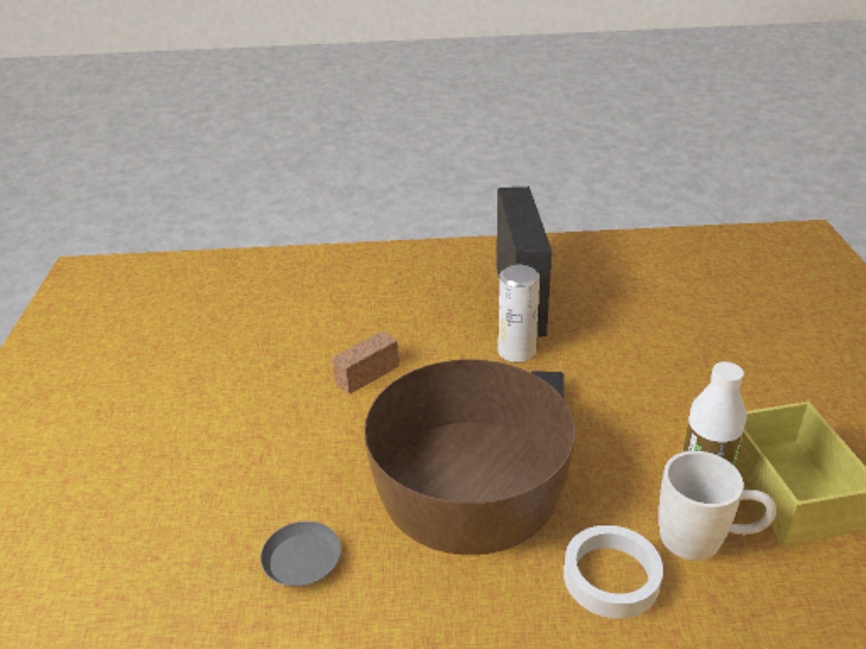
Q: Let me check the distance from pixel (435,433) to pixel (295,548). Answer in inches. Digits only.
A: 9.2
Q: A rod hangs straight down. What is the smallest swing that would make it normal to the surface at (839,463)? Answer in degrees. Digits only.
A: 90
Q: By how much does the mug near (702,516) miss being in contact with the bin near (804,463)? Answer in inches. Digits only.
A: 0.8
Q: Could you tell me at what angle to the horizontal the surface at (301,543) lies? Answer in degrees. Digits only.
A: 1
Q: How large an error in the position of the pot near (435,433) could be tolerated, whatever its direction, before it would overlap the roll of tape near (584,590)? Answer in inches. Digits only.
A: 1.5
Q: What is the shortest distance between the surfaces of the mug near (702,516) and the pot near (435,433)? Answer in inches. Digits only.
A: 3.8
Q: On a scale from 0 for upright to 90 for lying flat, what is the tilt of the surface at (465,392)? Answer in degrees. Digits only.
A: 8
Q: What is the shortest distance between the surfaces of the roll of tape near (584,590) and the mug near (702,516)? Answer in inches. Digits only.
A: 0.9
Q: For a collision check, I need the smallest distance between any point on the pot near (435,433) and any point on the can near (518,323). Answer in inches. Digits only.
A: 4.6
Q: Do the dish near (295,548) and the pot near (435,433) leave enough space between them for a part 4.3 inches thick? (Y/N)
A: N.
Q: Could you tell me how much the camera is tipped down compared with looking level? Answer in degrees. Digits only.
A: 36
